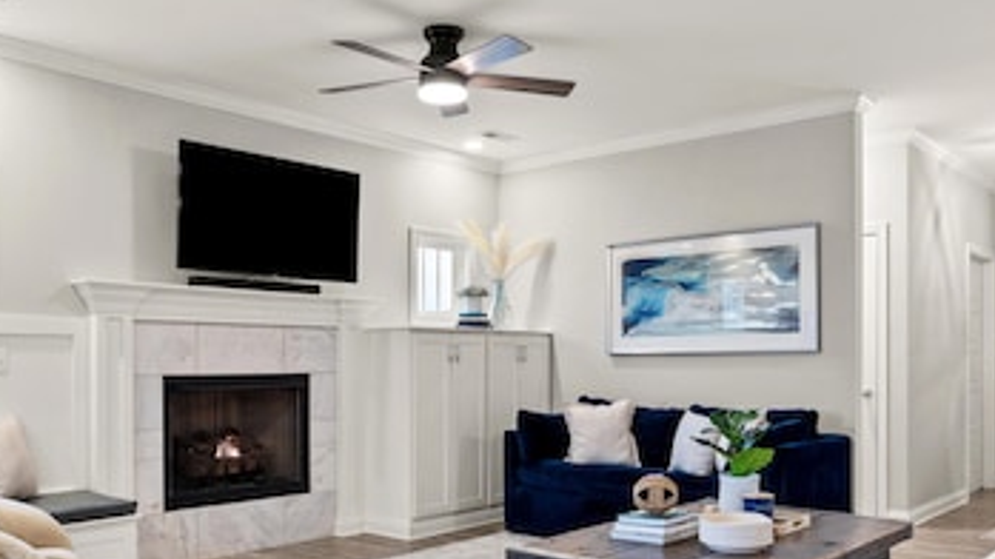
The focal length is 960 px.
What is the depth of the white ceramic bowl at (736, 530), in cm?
327.7
